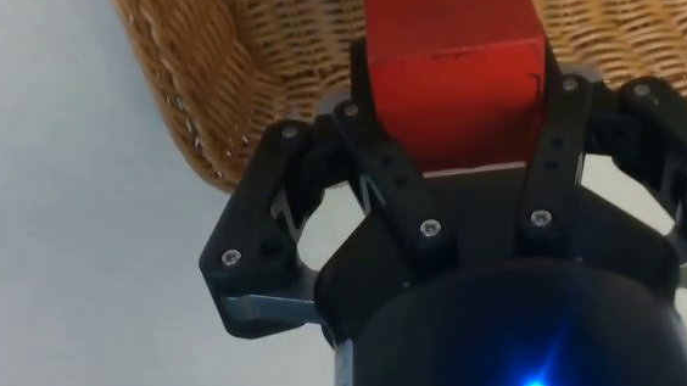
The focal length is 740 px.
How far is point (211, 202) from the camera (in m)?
0.428
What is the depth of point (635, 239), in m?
0.137
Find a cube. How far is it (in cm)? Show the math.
Location: (453, 60)
Edge pixels: (370, 76), (546, 53)
Apparent size = sqrt((546 - 370)^2 + (76 - 53)^2) = 177 px
Actual size: about 4.1 cm
Distance from the camera = focal length * actual size / apparent size = 740 * 4.1 / 177 = 17.1 cm
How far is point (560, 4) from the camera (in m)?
0.348
